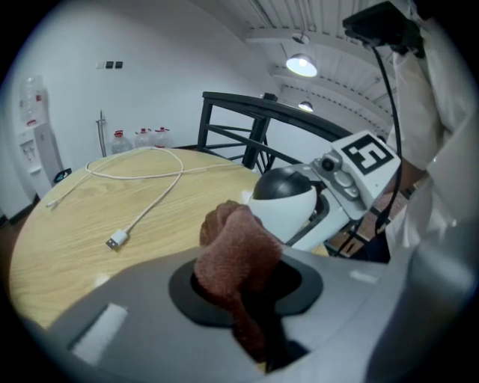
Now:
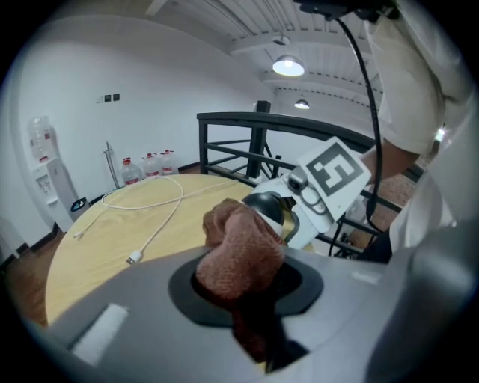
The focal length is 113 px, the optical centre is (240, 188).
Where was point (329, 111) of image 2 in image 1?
[331, 118]
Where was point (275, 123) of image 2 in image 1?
[286, 115]
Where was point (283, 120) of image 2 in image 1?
[295, 113]
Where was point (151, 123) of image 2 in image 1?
[150, 97]
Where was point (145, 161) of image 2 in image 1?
[138, 137]
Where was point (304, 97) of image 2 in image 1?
[309, 99]
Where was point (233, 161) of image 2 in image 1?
[231, 149]
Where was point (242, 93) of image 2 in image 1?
[248, 83]
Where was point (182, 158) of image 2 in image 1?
[177, 139]
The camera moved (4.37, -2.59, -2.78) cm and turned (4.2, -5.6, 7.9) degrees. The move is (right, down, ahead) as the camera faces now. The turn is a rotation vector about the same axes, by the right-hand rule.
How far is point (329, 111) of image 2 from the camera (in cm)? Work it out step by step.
In image 1: (331, 118)
Lens distortion: too large to triangulate
Depth ≈ 319.5 cm
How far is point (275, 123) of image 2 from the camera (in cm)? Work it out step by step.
In image 1: (286, 115)
Lens distortion: too large to triangulate
Depth ≈ 46.0 cm
